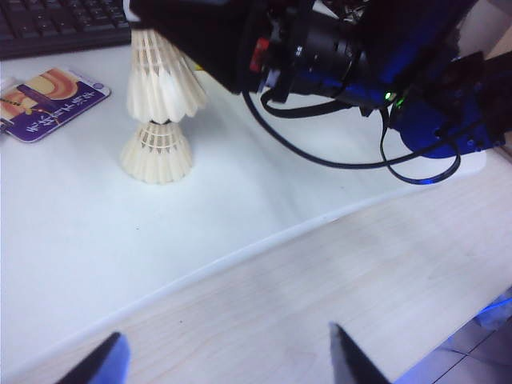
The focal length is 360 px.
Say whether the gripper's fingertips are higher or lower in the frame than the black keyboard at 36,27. lower
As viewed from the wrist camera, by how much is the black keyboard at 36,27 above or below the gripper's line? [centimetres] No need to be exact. 4 up
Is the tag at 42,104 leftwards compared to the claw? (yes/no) yes
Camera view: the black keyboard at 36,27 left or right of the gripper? left
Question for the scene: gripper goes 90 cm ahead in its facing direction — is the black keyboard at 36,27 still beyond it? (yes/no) no
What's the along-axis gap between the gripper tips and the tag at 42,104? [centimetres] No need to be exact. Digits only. 29
